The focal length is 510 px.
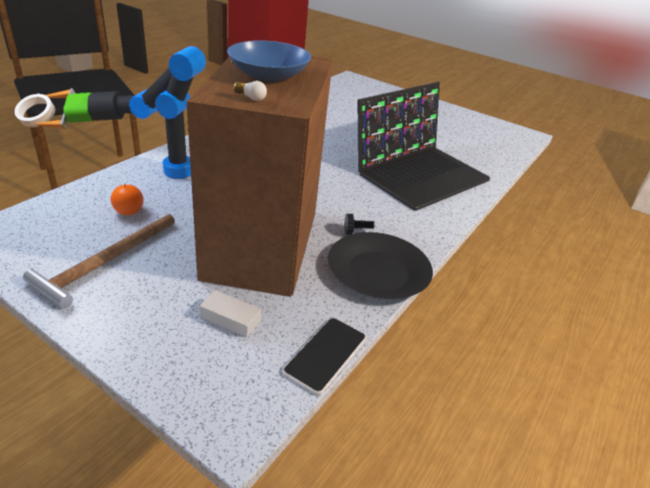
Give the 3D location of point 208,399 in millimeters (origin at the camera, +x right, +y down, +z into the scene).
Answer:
(-181, 239, 776)

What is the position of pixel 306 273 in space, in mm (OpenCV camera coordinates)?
(-39, 59, 1044)

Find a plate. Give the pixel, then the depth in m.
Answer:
(380,265), 1.084 m

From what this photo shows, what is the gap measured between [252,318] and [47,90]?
1860mm

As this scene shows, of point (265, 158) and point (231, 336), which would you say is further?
point (231, 336)

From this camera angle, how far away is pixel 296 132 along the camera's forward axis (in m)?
0.781

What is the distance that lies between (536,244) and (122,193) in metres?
1.981

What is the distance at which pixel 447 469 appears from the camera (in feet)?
4.822

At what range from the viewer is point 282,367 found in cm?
84.2

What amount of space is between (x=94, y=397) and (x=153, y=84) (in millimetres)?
947

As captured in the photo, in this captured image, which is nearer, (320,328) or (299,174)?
(299,174)

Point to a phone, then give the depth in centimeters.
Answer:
(324,356), 86.1 centimeters

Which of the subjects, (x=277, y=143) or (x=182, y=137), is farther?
(x=182, y=137)

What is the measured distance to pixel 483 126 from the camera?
1.760 meters

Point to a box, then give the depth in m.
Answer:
(230, 313), 0.889 m

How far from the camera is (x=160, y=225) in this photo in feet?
3.561

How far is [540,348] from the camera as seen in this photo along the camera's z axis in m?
1.902

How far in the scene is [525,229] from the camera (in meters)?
2.555

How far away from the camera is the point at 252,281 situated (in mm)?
971

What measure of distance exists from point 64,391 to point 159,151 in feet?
2.618
